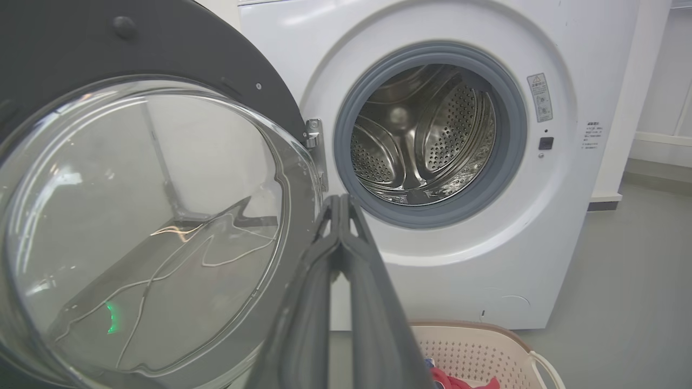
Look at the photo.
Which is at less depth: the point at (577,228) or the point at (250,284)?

the point at (250,284)

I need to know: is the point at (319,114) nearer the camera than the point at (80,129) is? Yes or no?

no

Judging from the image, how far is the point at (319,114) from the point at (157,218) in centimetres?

30.7cm

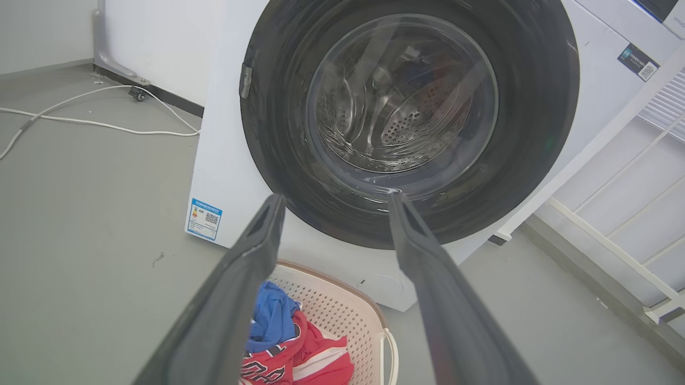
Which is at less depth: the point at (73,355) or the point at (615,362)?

the point at (73,355)

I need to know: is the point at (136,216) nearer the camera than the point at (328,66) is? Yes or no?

no

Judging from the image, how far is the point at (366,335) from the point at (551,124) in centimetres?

50.3cm

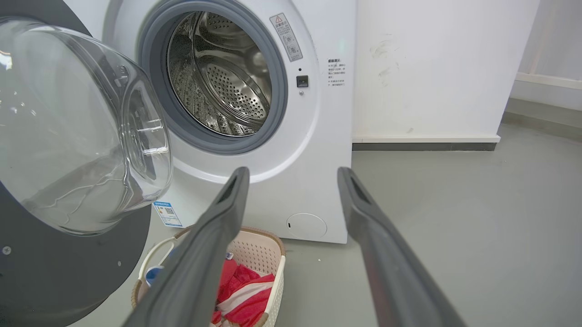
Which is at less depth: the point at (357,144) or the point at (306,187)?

the point at (306,187)

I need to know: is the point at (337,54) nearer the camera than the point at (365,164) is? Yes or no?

yes

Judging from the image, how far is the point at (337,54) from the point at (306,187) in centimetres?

30.1cm

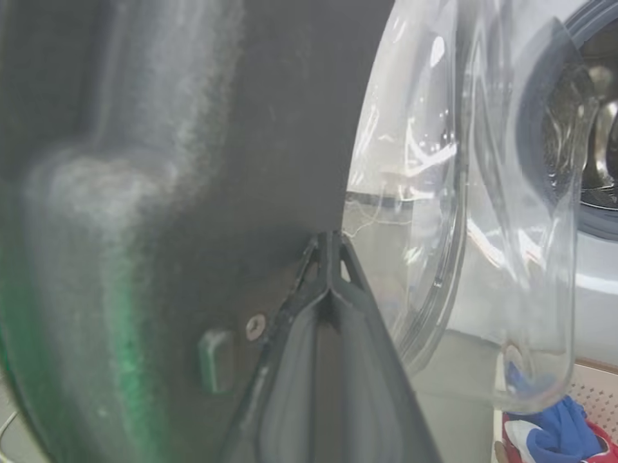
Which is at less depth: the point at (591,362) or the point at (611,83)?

the point at (591,362)

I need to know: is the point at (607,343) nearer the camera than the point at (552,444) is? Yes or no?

no

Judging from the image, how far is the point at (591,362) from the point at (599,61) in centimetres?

59.7cm

